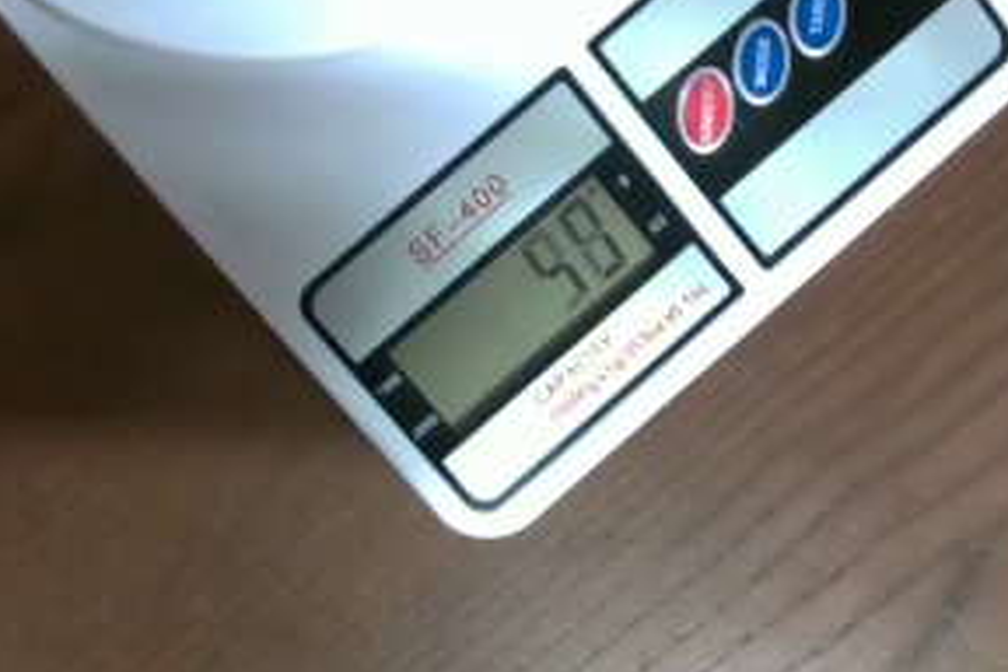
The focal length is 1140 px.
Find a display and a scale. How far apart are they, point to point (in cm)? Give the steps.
Display: pixel (572, 260), depth ≈ 21.7 cm
Scale: pixel (526, 68), depth ≈ 21.3 cm
Offset across the image ≈ 3.7 cm
Depth offset = 21.7 - 21.3 = 0.4 cm
Distance = √(offset across the image² + depth offset²) = √(3.7² + 0.4²) = 3.7 cm
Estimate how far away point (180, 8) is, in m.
0.20
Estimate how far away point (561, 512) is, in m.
0.23
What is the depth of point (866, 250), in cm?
23.7
